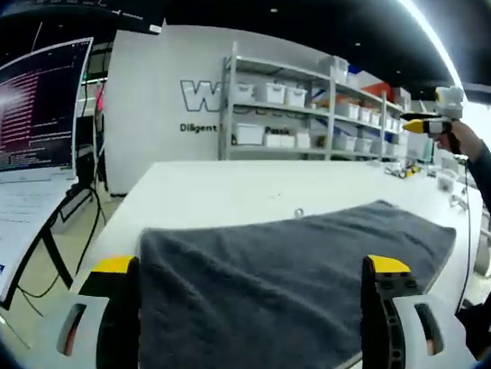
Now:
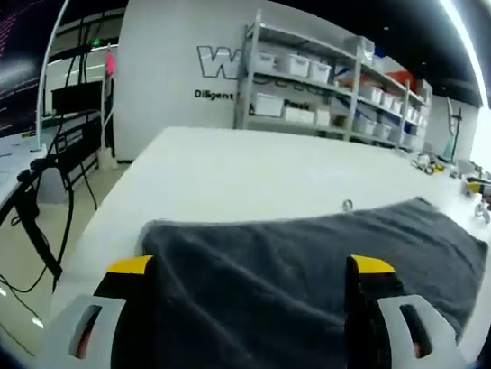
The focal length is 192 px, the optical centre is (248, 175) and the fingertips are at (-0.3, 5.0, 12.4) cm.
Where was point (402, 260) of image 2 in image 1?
[339, 250]
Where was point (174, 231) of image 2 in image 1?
[162, 235]
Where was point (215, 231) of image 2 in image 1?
[193, 234]
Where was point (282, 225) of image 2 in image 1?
[239, 228]
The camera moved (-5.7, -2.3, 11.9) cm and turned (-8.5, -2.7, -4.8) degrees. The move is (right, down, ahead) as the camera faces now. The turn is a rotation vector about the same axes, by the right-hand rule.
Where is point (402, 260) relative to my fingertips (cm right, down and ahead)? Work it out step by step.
Same point in image 1: (339, 250)
Lens distortion: too large to triangulate
Depth by eye ≈ 19.8 cm
Right of the camera ≈ 23.4 cm
Down from the camera ≈ 13.0 cm
From the fingertips = (right, down, depth) − fingertips = (23.4, 13.0, 19.8) − (-0.3, 5.0, 12.4) = (23.7, 8.0, 7.4) cm
Is that point where the fingertips would close? no
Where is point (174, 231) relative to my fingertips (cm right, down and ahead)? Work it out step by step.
Same point in image 1: (162, 235)
Lens distortion: too large to triangulate
Depth by eye ≈ 22.2 cm
Right of the camera ≈ -9.3 cm
Down from the camera ≈ 7.1 cm
From the fingertips = (right, down, depth) − fingertips = (-9.3, 7.1, 22.2) − (-0.3, 5.0, 12.4) = (-9.0, 2.1, 9.8) cm
Is that point where the fingertips would close? no
